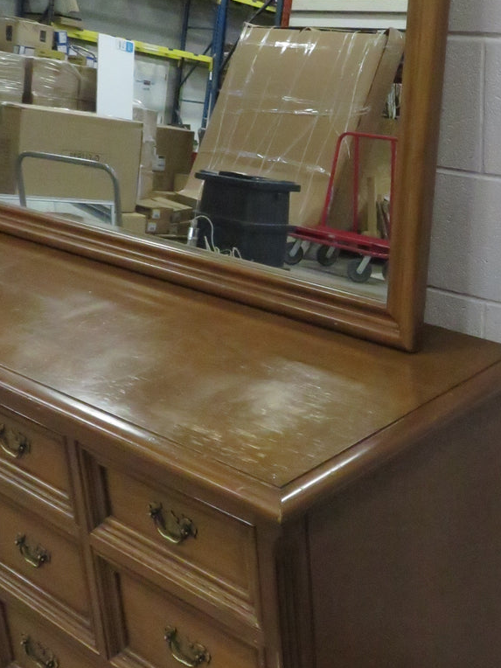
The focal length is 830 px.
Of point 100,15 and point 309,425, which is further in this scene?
point 100,15

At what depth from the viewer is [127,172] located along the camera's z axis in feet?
4.72

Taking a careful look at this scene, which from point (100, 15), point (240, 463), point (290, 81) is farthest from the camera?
point (100, 15)

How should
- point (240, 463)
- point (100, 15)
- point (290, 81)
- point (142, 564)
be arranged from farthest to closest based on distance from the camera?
point (100, 15) → point (290, 81) → point (142, 564) → point (240, 463)

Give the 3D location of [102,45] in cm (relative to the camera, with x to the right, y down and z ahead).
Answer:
(-25, -49, 144)

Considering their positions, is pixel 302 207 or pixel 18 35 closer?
pixel 302 207

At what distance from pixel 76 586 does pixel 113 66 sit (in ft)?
2.76

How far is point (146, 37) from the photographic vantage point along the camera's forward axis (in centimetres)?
135

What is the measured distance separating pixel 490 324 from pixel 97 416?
58cm

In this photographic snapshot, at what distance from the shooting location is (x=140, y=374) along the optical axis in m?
1.03

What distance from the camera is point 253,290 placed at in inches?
48.4

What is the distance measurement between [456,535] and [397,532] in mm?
144

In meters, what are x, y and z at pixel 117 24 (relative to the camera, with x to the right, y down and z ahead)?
(-0.22, -0.52, 1.41)

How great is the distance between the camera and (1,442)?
1.17 meters

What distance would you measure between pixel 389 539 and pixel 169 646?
0.31 metres

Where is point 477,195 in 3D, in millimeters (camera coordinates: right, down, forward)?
(322, -196, 1146)

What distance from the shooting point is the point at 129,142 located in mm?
1428

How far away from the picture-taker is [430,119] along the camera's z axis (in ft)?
3.31

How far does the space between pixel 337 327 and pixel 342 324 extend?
0.03 feet

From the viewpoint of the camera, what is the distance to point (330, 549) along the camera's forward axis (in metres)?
0.86

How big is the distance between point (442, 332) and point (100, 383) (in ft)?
1.57

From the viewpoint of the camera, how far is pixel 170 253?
1.35 m

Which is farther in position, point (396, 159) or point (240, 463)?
point (396, 159)
